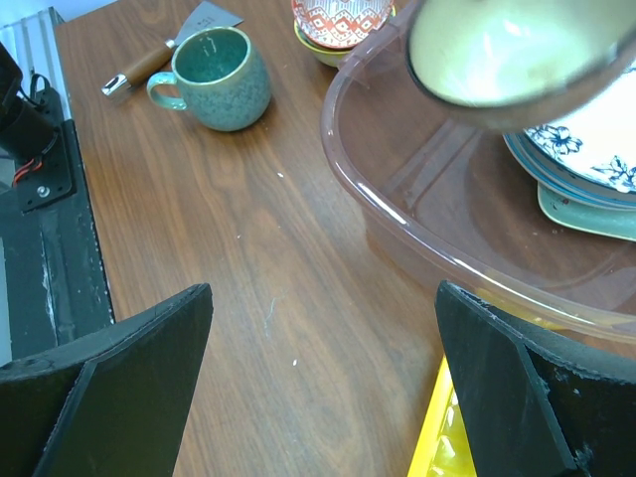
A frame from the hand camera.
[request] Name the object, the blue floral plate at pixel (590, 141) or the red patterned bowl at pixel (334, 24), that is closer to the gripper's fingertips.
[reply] blue floral plate
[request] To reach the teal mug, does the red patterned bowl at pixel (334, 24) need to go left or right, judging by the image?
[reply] left
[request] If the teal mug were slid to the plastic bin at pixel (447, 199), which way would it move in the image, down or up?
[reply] down
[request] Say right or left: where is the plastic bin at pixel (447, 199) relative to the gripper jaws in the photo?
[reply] right
